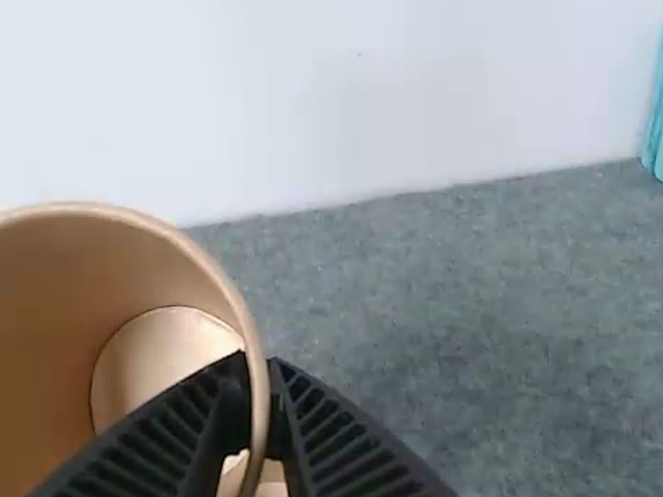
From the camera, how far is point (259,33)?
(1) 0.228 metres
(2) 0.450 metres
(2)
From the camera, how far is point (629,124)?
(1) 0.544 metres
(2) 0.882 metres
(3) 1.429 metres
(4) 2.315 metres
(1)
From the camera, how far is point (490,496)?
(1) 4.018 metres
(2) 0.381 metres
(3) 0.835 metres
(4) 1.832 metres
(2)
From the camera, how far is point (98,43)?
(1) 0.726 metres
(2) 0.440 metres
(2)
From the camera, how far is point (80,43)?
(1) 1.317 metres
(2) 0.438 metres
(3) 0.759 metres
(2)
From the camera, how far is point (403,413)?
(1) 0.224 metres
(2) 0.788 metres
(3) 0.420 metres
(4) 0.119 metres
(3)
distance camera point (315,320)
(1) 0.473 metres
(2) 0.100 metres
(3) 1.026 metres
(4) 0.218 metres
(1)
